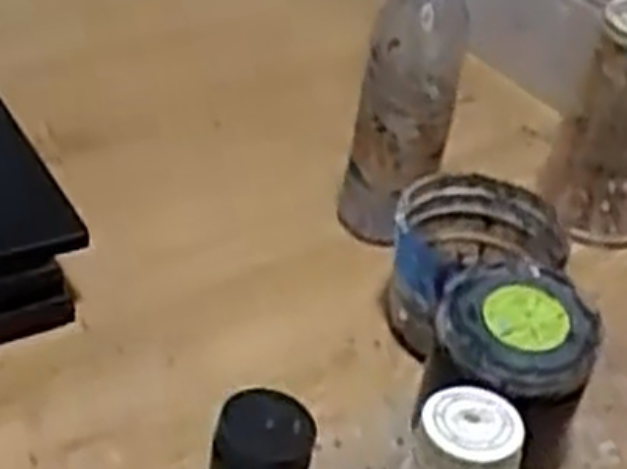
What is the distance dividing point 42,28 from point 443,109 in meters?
0.498

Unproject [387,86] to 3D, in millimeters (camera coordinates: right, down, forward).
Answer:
(46, -91, 724)

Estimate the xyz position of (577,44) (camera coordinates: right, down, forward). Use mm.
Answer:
(200, -144, 894)

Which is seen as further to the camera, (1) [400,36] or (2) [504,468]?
(1) [400,36]

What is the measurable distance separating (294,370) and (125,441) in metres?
0.106

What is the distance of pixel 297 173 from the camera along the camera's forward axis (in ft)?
2.810

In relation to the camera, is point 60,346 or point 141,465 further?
point 60,346

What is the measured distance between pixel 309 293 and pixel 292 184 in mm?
108

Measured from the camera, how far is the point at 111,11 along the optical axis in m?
1.010

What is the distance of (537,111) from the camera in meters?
0.897

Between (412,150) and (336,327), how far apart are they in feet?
0.417

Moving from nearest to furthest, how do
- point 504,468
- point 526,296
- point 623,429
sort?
point 504,468, point 526,296, point 623,429

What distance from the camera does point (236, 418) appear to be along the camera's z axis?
0.584 meters

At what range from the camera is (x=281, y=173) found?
858 millimetres

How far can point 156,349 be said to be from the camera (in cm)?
69.2

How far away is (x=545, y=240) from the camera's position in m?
0.732

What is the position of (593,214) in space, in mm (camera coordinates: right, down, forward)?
(192, -14, 814)

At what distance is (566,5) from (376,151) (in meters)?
0.204

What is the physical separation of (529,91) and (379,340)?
294 mm

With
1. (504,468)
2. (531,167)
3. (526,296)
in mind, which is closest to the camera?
(504,468)

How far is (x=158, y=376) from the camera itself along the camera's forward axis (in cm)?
67.8

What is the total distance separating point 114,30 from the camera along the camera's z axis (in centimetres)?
101.3
